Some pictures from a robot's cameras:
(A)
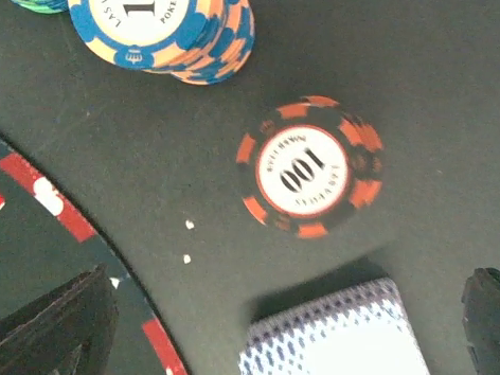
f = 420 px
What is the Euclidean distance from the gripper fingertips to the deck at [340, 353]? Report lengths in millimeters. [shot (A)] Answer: 70 mm
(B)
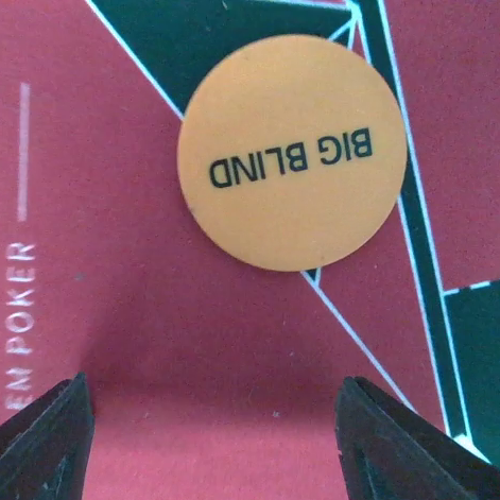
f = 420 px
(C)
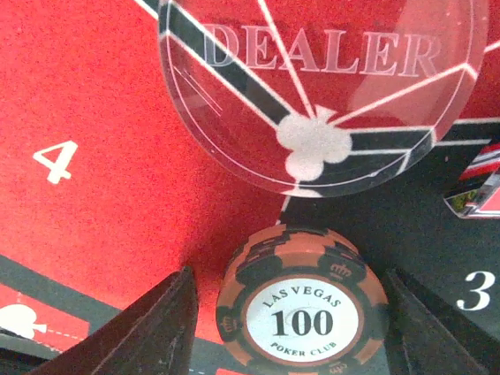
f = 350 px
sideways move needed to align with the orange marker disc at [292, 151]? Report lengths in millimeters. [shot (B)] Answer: 16 mm to the right
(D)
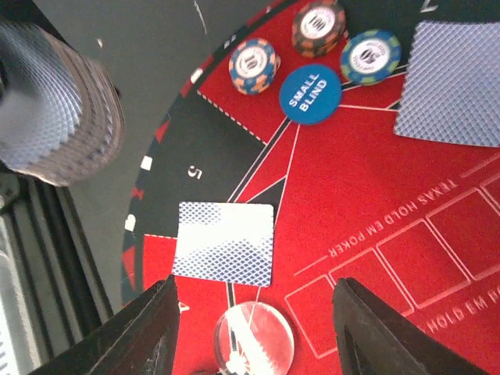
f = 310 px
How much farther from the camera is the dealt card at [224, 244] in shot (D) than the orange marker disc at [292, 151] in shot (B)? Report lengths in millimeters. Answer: 160 mm
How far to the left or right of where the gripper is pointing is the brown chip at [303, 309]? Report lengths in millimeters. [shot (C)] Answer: 3 mm to the right
